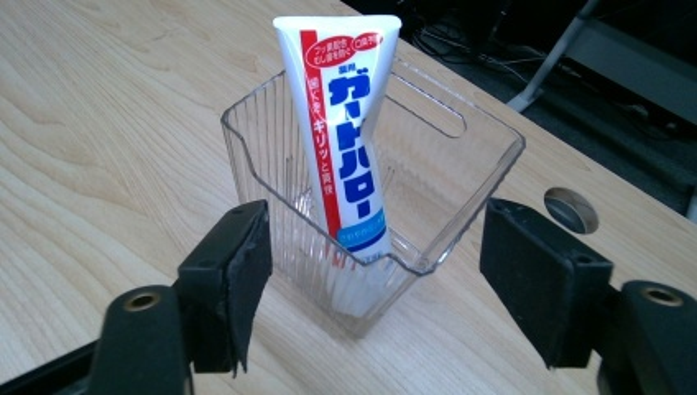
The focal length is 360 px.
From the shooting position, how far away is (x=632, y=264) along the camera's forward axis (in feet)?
0.944

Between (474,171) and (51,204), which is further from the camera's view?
(51,204)

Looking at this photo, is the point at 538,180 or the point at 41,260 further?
the point at 538,180

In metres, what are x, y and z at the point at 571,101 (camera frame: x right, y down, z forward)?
(1.055, -0.453, 1.676)

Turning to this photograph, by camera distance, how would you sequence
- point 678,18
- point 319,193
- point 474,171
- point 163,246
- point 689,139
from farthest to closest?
point 689,139
point 678,18
point 163,246
point 474,171
point 319,193

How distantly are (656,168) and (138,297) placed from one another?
6.394ft

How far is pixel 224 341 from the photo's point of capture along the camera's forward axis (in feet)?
0.220

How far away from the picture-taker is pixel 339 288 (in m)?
0.178

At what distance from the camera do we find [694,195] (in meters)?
1.400

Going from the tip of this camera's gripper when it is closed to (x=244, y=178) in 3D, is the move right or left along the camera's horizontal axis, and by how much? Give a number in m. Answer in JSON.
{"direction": "left", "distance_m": 0.059}

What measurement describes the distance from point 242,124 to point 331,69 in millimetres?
49

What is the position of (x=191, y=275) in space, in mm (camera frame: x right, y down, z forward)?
(-28, 14, 63)

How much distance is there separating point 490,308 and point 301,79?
19.1 centimetres

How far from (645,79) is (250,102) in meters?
1.607

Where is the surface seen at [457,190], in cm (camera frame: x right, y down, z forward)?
(6.7, -0.4, 21.9)

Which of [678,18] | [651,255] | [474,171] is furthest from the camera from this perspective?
[678,18]

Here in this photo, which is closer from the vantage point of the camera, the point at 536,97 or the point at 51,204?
the point at 51,204

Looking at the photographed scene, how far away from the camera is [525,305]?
8.0 cm

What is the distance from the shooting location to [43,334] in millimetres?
185

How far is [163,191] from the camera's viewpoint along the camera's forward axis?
0.248m

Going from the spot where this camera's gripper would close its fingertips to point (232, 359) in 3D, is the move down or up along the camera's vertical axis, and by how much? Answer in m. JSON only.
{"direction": "down", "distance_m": 0.025}

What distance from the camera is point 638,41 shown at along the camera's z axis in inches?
48.51

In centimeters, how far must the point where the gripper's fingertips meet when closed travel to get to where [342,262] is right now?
5.1

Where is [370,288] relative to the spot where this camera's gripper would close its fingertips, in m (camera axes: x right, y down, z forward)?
(0.001, 0.034, 0.046)

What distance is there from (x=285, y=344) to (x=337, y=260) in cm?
7.8

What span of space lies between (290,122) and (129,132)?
154 mm

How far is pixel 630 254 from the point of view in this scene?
0.293 m
